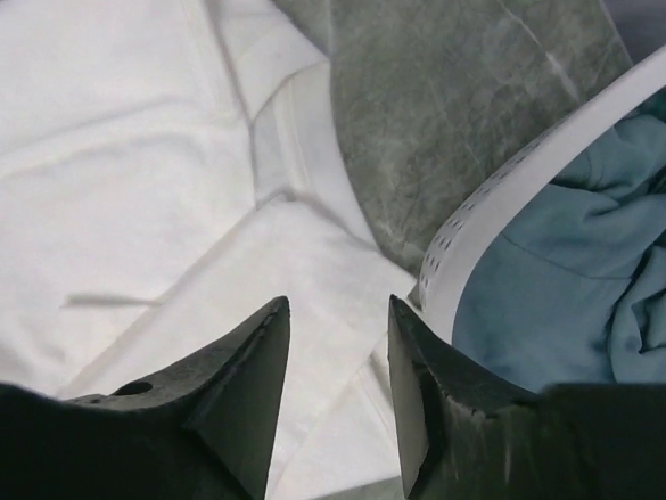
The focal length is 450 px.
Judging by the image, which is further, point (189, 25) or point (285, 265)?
point (285, 265)

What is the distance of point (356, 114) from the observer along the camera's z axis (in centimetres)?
23.3

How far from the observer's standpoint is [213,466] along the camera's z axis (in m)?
0.072

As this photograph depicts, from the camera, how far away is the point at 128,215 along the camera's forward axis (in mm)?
229

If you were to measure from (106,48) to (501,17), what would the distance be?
0.197 m

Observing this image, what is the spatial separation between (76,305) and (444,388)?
8.68 inches

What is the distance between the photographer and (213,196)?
23.2 cm

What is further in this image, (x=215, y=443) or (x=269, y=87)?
(x=269, y=87)

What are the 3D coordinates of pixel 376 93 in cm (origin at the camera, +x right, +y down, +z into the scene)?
(2.3, -8.1, 23.2)

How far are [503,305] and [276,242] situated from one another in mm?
122

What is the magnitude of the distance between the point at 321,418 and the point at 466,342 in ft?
0.339

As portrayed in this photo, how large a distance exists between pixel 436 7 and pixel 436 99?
0.045 meters

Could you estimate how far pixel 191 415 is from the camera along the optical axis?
0.206 ft

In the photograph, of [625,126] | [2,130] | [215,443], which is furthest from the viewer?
[2,130]

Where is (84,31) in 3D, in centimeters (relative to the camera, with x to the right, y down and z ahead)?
(-11.3, -9.9, 20.7)

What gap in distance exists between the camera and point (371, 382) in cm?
27.1

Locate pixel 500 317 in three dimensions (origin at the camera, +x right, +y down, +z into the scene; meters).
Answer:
(0.083, 0.033, 0.219)

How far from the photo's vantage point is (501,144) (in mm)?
248

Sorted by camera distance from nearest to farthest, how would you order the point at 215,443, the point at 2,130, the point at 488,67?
the point at 215,443 < the point at 2,130 < the point at 488,67

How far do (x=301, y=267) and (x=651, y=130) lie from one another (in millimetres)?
180

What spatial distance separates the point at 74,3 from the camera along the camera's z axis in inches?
8.06

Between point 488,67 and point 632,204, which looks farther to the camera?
point 488,67

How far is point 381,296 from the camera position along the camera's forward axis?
0.259 m
